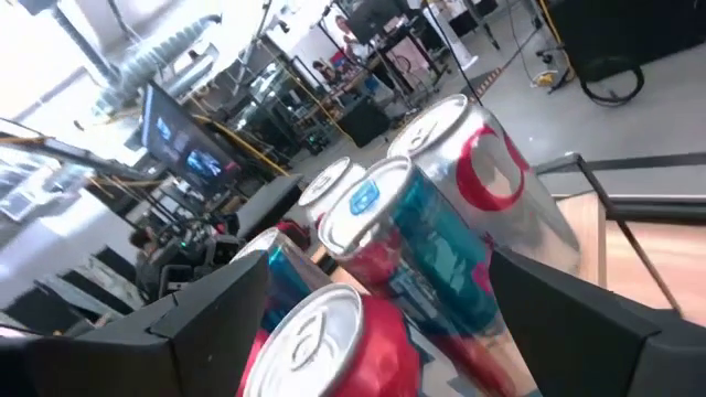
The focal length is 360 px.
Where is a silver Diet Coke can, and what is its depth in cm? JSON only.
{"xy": [344, 171], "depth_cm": 29.6}
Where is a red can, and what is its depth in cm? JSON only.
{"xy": [344, 349], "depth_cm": 11.7}
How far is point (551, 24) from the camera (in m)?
2.116
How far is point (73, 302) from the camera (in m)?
2.021
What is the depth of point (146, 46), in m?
4.469
